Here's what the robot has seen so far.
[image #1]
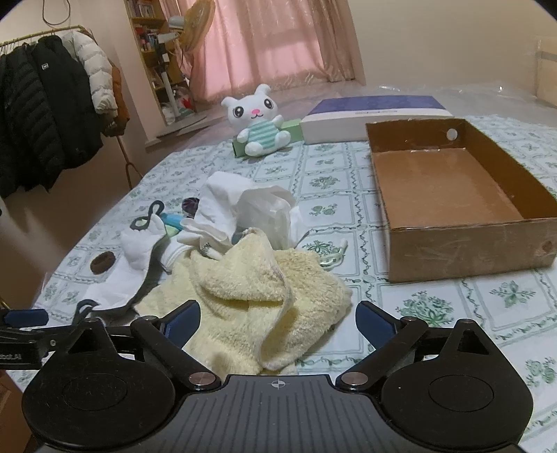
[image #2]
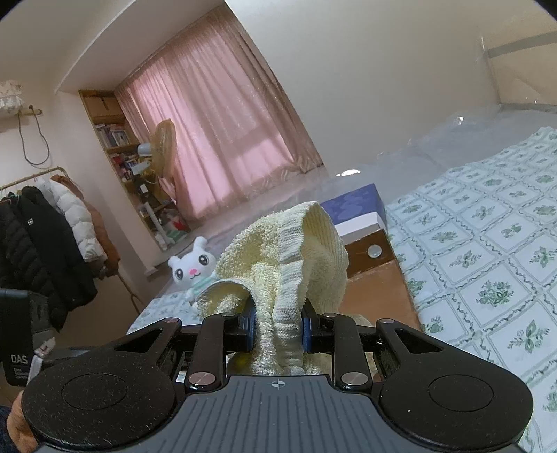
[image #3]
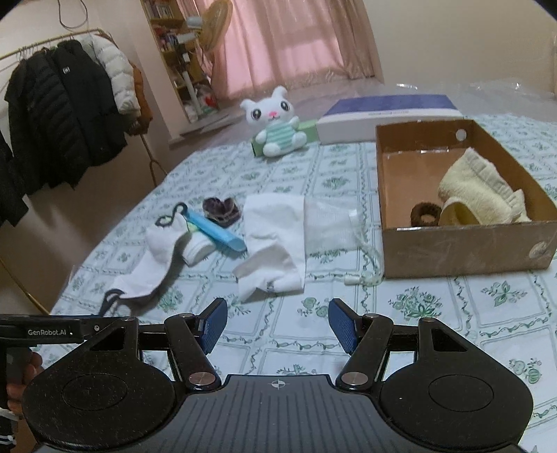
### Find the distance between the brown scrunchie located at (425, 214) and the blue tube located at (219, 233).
28.5 centimeters

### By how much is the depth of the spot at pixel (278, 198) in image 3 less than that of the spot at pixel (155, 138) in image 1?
120.8 centimeters

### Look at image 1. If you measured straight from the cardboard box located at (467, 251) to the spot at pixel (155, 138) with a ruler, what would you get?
183.0 centimeters

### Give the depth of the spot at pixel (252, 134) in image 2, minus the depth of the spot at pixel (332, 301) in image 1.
181.2 centimeters

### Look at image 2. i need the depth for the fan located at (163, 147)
163.5 centimeters

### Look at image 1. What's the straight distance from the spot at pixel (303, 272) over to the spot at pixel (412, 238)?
9.7 centimeters

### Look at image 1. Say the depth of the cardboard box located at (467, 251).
18.9 centimeters

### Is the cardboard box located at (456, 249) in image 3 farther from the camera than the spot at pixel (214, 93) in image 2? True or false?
False

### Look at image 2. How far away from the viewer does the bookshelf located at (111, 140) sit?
188.7 centimeters

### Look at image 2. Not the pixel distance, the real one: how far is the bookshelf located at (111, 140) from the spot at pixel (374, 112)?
214.3 centimeters

